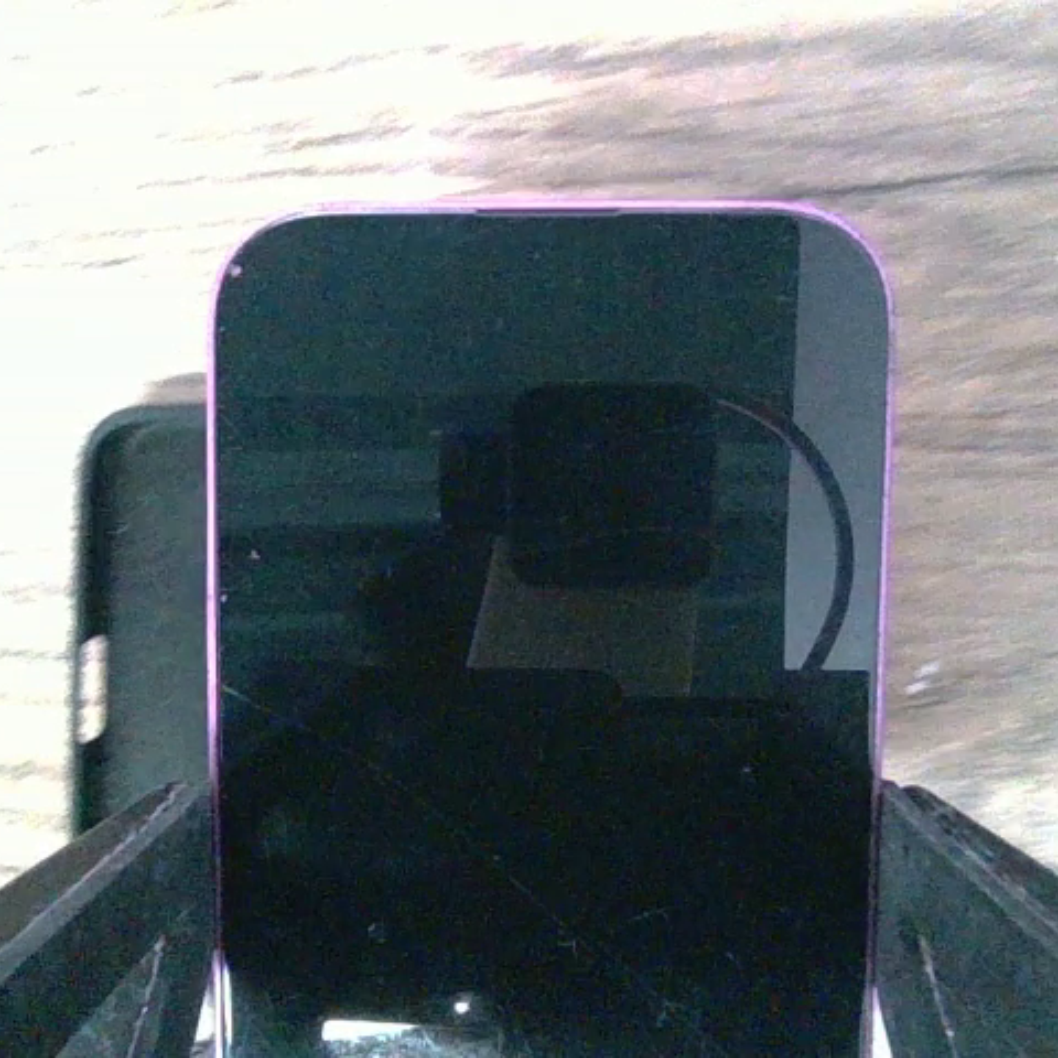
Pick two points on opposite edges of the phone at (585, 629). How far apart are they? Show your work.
Physical size ≈ 6.9 cm
Edges: (211, 627), (881, 631)
Size in the image = √((881 - 211)² + (631 - 627)²) = 670 px
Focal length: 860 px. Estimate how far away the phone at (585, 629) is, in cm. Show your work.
Depth = focal length × physical size / size in the image = 860 × 6.9 / 670 = 8.9 cm
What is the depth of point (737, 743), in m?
0.087
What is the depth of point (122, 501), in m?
0.161
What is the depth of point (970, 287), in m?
0.128
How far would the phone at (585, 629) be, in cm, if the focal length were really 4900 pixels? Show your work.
Depth = focal length × physical size / size in the image = 4900 × 6.9 / 670 = 50.5 cm
